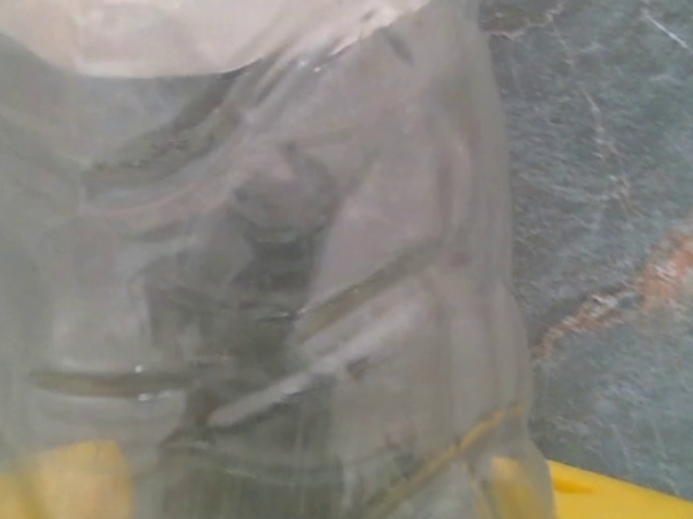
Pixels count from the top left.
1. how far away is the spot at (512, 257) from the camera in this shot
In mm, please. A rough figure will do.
Close to 109mm.
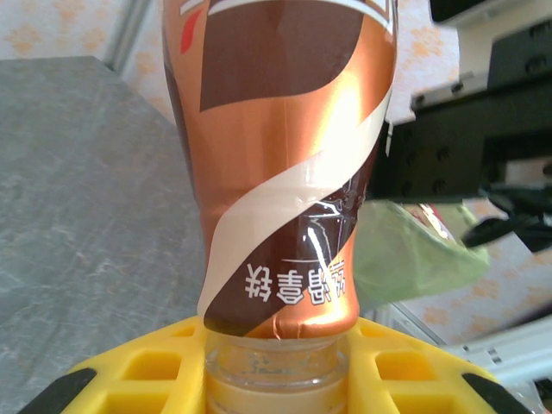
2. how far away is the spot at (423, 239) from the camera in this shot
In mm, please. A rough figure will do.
Close to 329mm.
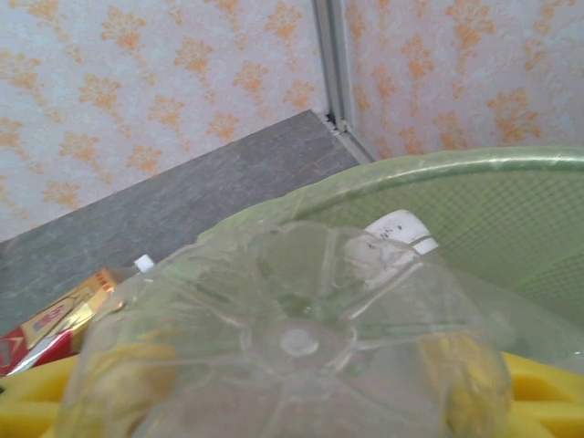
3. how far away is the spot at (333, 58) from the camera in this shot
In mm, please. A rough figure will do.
Close to 569mm.
